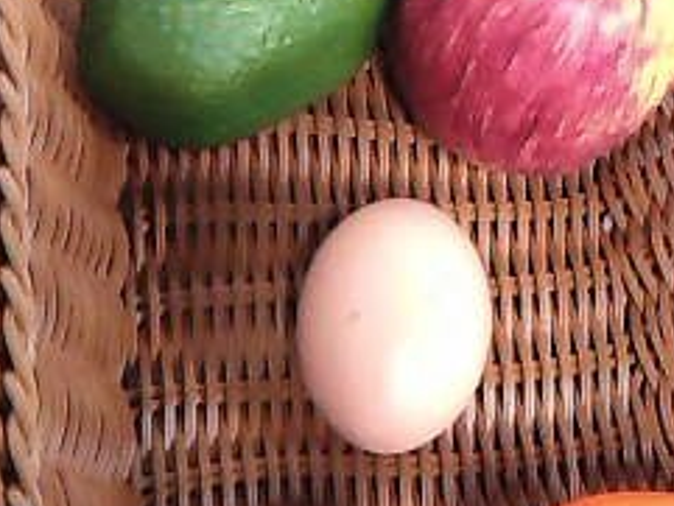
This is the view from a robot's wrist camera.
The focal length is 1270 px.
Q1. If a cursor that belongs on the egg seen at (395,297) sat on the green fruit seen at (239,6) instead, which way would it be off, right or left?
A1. left

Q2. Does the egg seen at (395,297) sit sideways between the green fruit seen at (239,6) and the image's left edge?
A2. no

